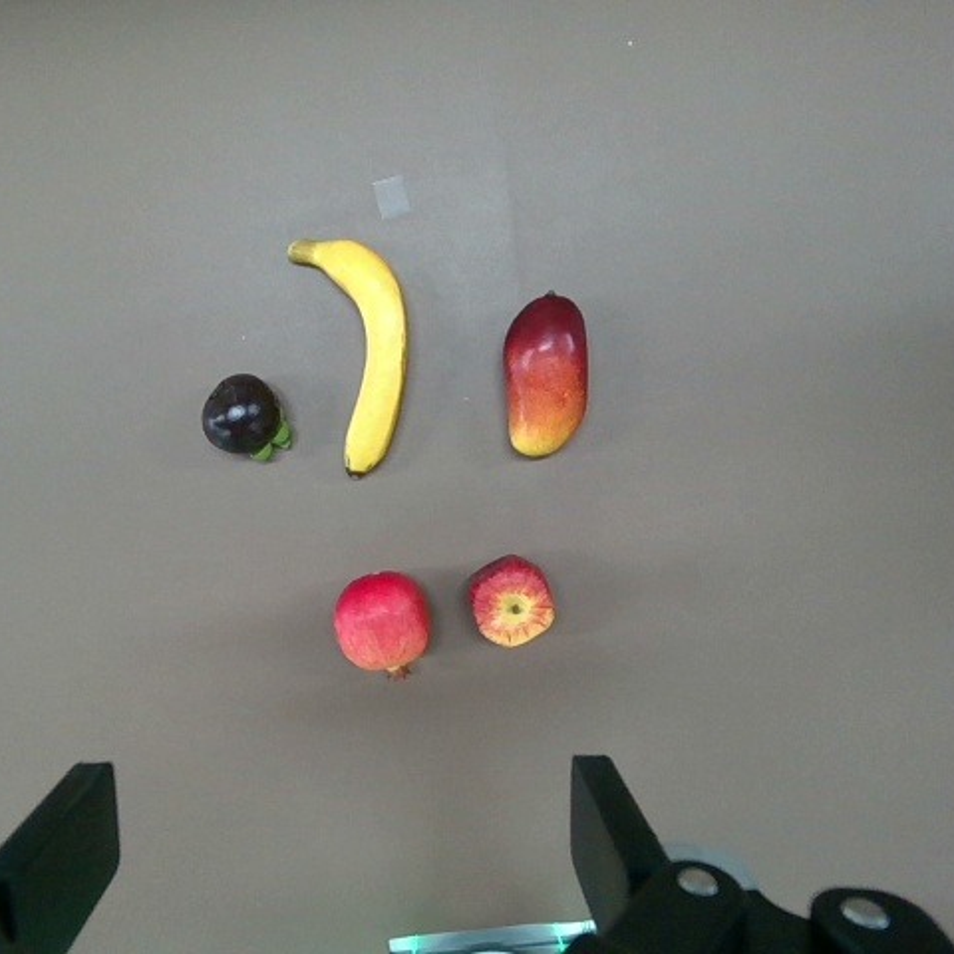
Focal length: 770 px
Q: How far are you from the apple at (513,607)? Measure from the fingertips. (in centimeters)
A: 43.1
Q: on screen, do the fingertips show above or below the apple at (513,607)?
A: below
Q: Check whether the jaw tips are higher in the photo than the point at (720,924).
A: yes
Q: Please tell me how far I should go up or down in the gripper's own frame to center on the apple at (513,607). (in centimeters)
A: down by 6.6
